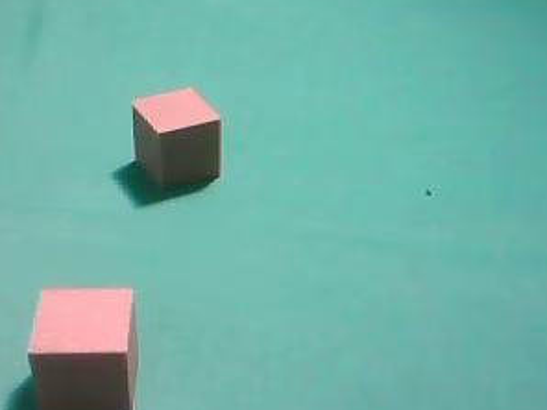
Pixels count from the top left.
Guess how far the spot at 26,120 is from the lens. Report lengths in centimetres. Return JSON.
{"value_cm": 45.1}
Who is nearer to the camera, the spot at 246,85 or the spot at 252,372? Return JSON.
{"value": "spot at 252,372"}
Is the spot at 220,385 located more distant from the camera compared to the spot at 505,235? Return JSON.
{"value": false}
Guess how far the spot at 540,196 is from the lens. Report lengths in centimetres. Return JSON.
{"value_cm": 41.3}
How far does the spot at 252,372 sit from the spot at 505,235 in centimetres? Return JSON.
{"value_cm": 13.7}
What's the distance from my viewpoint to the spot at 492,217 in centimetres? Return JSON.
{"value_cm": 39.8}
